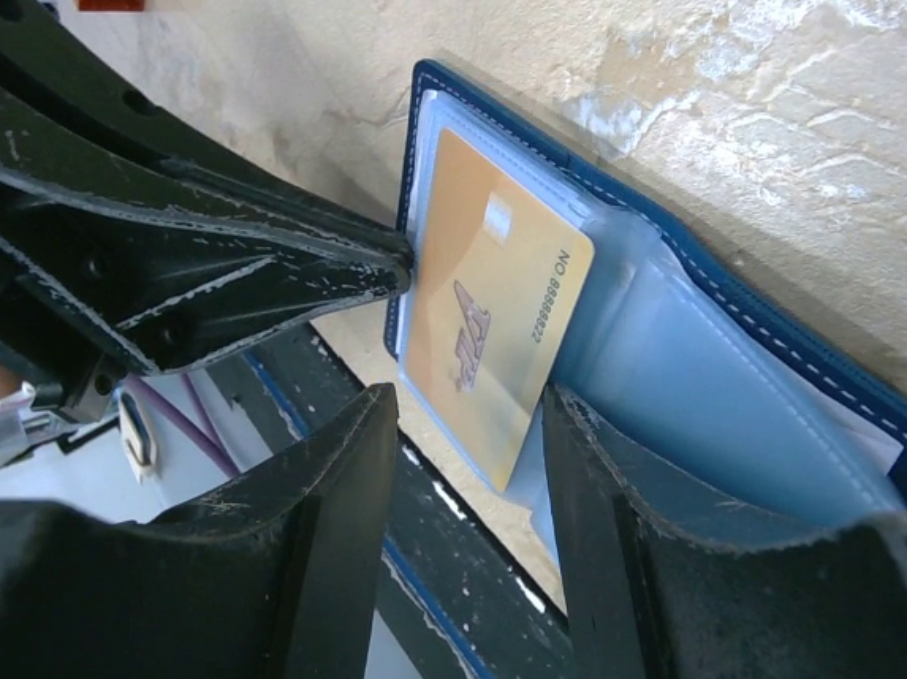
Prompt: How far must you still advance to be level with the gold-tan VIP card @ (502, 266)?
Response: 21 millimetres

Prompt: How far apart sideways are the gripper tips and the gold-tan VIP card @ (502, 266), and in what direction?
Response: right 9 millimetres

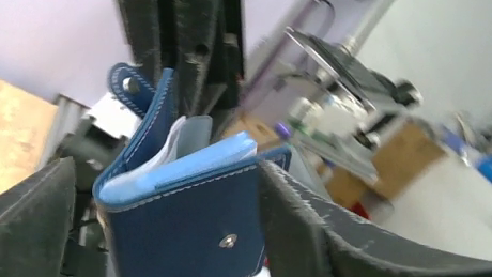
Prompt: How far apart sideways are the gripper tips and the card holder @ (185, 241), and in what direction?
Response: right 8 millimetres

